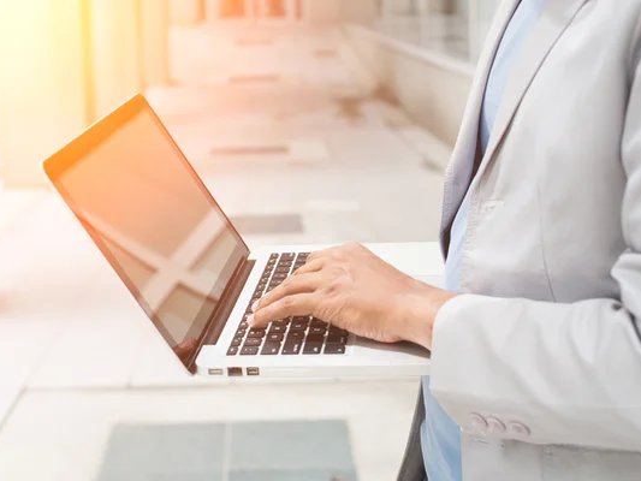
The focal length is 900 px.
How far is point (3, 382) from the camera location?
8.01 feet

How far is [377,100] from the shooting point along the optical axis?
8.33 m

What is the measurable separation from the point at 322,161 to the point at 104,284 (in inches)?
101

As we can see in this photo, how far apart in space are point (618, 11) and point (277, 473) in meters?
1.54

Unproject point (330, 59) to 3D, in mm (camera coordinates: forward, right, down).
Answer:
(10219, 109, -2055)

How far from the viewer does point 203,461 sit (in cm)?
200

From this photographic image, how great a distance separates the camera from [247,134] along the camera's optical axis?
6764 millimetres

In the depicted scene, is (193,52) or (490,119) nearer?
(490,119)

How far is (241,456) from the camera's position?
2.02 m

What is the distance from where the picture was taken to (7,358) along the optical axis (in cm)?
261

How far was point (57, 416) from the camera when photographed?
224 cm

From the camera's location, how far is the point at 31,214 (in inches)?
173

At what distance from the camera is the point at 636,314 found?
0.57 m

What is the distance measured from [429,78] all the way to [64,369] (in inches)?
184

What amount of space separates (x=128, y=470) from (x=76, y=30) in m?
3.53

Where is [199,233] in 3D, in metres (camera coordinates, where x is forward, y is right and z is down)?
(1.11, -0.15, -0.01)

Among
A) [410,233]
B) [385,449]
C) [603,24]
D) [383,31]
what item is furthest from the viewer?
[383,31]

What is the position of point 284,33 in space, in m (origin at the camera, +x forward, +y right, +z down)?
(10.77, -0.43, -2.48)

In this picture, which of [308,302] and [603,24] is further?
[308,302]

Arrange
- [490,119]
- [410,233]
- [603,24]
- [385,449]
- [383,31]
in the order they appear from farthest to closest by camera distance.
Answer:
[383,31]
[410,233]
[385,449]
[490,119]
[603,24]

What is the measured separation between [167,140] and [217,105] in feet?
23.5

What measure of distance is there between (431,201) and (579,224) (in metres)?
3.93
